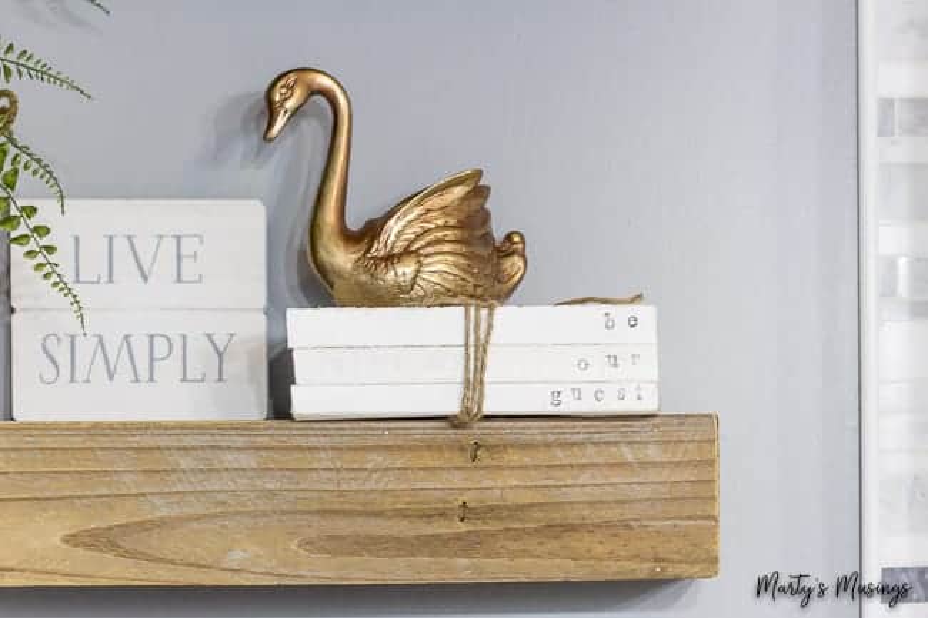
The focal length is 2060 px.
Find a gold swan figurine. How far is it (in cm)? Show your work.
Pixel: (407, 231)
Edge pixels: (267, 109), (501, 300)
Apparent span = sqrt((501 - 267)^2 + (300 - 109)^2) = 302 px
Physical span ≈ 18.4 cm
Depth = focal length * physical span / apparent span = 2060 * 18.4 / 302 = 125.5 cm
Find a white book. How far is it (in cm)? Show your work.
Pixel: (491, 401)
Edge pixels: (291, 401), (657, 398)
Apparent span = sqrt((657 - 291)^2 + (401 - 398)^2) = 366 px
Physical span ≈ 21.4 cm
Depth = focal length * physical span / apparent span = 2060 * 21.4 / 366 = 120.4 cm
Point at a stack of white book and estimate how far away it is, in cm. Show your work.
Pixel: (439, 356)
Edge pixels: (293, 361), (656, 358)
Apparent span = sqrt((656 - 293)^2 + (361 - 358)^2) = 363 px
Physical span ≈ 21.2 cm
Depth = focal length * physical span / apparent span = 2060 * 21.2 / 363 = 120.3 cm
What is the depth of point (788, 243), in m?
1.339
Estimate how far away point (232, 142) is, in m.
1.321
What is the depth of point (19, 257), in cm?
127.7
